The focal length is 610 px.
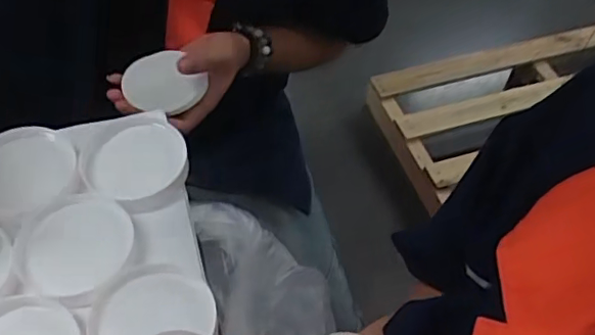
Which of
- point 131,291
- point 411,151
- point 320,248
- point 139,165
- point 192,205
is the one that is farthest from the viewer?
point 411,151

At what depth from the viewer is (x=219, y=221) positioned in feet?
2.204

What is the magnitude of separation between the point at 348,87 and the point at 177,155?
4.287ft

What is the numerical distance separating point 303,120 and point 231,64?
1.057m

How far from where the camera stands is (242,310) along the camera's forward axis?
1.990 feet

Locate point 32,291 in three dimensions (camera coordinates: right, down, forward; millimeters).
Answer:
(-170, 80, 389)

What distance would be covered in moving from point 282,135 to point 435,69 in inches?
33.78

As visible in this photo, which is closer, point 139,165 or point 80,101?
point 139,165

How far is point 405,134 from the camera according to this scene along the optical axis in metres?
1.546

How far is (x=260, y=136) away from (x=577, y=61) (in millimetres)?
1198

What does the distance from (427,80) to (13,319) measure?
1.441 metres

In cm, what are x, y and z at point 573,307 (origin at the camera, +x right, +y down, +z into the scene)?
(10.7, 5.4, 23.5)

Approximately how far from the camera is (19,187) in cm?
43.0

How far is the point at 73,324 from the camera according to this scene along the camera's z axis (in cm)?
39.0

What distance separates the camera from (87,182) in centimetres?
43.8

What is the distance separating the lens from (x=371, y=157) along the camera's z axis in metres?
1.896

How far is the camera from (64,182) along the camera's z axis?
0.436m

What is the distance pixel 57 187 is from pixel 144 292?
0.339ft

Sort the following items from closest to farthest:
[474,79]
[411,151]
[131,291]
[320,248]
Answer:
[131,291] → [320,248] → [411,151] → [474,79]

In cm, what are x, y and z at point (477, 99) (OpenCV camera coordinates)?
(49.2, -18.5, 165.4)

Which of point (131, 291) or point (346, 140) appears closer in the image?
point (131, 291)

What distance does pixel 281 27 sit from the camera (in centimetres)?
70.7

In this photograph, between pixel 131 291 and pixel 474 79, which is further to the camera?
pixel 474 79
